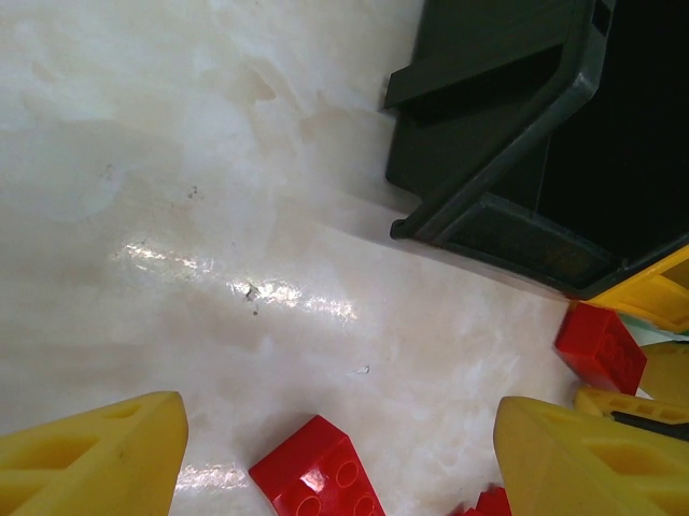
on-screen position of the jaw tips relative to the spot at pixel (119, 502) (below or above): Above.
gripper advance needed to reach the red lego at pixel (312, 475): 21 mm.
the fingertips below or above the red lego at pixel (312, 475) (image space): Above.
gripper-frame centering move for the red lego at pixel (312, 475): 9 mm to the left, then 48 mm down.
